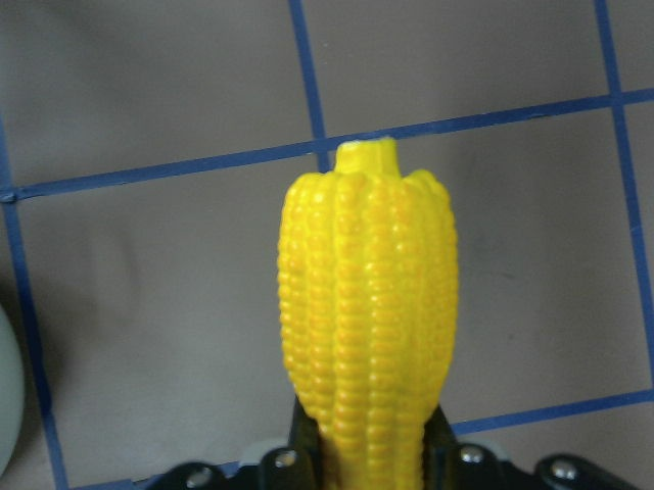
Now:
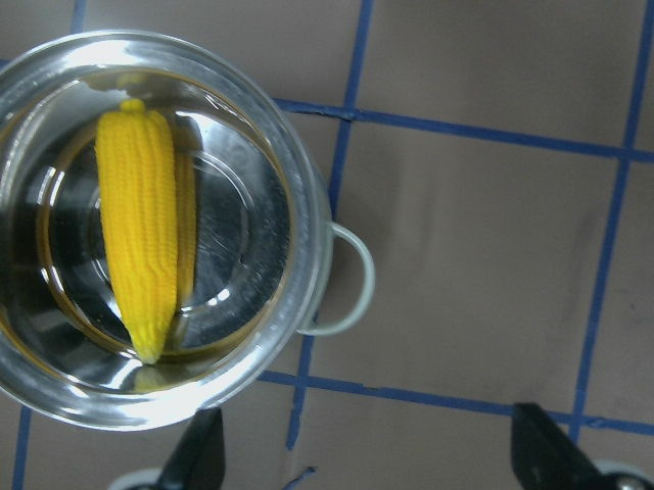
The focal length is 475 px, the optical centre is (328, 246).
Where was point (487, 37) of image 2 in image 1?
[130, 67]
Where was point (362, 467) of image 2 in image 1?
out of view
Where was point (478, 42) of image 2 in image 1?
[122, 76]
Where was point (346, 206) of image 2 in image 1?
[41, 294]
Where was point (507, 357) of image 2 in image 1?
[268, 398]
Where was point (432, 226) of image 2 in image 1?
[140, 285]
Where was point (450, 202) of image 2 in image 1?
[150, 255]
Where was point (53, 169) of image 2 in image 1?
out of view
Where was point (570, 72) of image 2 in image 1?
[232, 78]
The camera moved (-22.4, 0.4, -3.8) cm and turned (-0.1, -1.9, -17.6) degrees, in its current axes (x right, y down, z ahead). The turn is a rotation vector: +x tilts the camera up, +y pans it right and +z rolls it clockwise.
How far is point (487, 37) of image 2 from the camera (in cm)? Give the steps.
Match in image 1: (130, 67)
Lens distortion: small
With the camera's turn undone = (130, 67) rotated by (0.1, 1.9, 17.6) degrees = (210, 19)
Parallax in x = 210 − 487 = -277 px
Pixels from centre = 210 − 328 = -118 px
Depth = (focal length × move right − pixels from centre × move ahead) / parallax = (475 × (-22.4) − (-118) × (-3.8)) / (-277) = (-10640 − 448.4) / (-277) = -11088.4 / (-277) = 40.0 cm
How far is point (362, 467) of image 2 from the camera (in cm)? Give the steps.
Match in image 1: out of view, so can't triangulate
Depth by eye ≈ 42.0 cm
